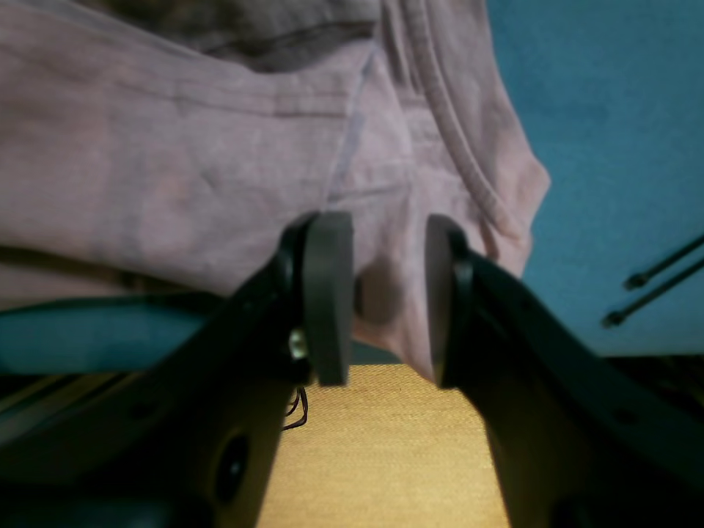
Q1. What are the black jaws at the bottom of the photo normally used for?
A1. Gripping and picking things up

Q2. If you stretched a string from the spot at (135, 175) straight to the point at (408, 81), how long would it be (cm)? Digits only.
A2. 10.7

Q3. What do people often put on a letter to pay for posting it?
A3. A postage stamp

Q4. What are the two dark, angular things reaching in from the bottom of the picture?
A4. Gripper fingers

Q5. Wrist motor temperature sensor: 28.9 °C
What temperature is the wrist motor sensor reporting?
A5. The wrist motor sensor is reporting 28.9 °C.

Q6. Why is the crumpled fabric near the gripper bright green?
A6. The crumpled fabric isn't bright green; it is a dusty pinkish-grey.

